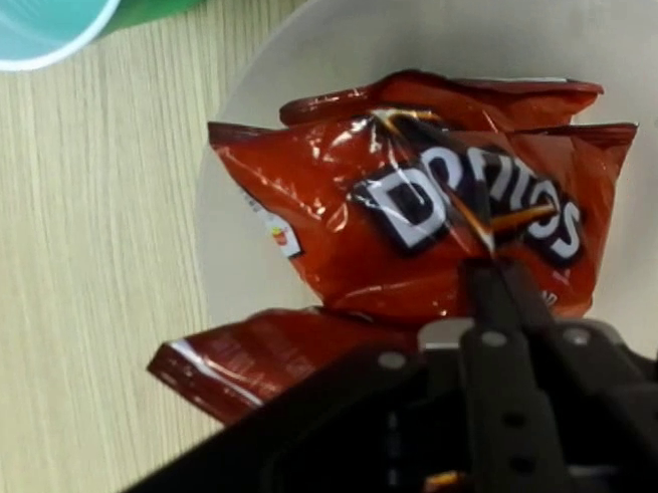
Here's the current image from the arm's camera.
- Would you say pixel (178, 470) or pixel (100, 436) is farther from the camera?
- pixel (100, 436)
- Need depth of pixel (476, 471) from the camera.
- 89 millimeters
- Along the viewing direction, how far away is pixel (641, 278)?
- 323 millimeters
